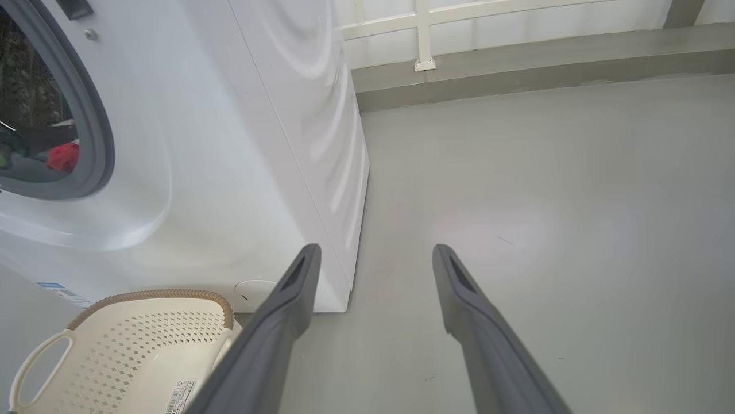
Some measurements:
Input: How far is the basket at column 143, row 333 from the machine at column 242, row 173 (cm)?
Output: Around 41 centimetres.
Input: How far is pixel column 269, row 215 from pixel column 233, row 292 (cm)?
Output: Around 21 centimetres.
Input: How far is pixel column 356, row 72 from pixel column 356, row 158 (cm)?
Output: Around 59 centimetres.
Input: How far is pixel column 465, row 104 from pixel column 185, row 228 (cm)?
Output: Around 83 centimetres.
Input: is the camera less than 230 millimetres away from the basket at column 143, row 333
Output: no
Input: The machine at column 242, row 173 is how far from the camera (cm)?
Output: Close to 25 centimetres.
